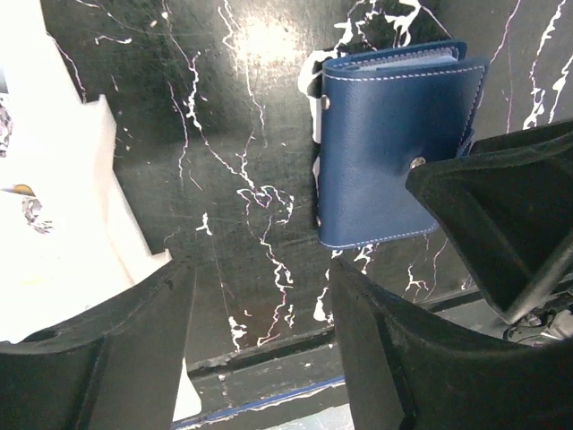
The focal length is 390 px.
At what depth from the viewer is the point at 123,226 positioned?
0.19 metres

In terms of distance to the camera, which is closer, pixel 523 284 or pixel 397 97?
pixel 523 284

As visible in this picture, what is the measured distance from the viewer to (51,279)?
0.631ft

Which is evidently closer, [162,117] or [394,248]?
[162,117]

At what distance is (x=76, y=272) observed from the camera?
7.65 inches

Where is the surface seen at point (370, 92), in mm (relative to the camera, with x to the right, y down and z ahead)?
(37, -54, 172)

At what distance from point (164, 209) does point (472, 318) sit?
319mm

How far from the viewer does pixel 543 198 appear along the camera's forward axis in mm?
134

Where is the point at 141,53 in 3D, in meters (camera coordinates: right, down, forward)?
(-0.058, -0.064, 0.151)

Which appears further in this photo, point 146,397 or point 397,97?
point 397,97

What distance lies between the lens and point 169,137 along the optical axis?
0.18m

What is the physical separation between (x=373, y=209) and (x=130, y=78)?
0.14 meters

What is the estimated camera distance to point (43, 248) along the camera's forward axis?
0.582 ft

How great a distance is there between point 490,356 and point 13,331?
250mm

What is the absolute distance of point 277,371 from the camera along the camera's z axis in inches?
13.29

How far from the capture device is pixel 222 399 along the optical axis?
341 millimetres

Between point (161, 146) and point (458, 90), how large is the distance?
140 millimetres

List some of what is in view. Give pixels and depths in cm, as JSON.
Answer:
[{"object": "holder", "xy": [395, 144], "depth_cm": 19.3}]
